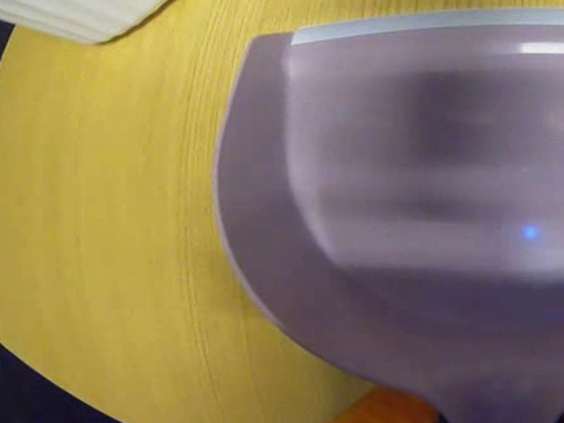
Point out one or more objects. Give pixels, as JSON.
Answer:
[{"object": "desktop", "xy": [99, 246]}]

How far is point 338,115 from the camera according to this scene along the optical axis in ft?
0.482

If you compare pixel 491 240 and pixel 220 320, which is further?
pixel 220 320

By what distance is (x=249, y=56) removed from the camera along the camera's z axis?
0.151 m

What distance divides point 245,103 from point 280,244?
5.7cm

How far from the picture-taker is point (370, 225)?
0.461 ft

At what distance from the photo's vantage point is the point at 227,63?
0.608 ft

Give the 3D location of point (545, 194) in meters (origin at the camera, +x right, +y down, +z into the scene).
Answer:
(0.081, -0.006, 0.111)

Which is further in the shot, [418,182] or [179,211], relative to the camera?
[179,211]

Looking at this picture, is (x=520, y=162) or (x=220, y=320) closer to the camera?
(x=520, y=162)

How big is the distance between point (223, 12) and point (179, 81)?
0.141 feet

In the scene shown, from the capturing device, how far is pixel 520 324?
111 mm

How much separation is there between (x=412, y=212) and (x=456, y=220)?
0.015 metres

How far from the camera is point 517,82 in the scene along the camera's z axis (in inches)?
4.51

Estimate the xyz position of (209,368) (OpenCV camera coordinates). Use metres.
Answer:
(-0.044, 0.082, 0.191)

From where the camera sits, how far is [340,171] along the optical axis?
0.146 metres

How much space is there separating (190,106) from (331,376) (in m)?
0.147

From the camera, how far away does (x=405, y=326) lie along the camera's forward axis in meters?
0.124
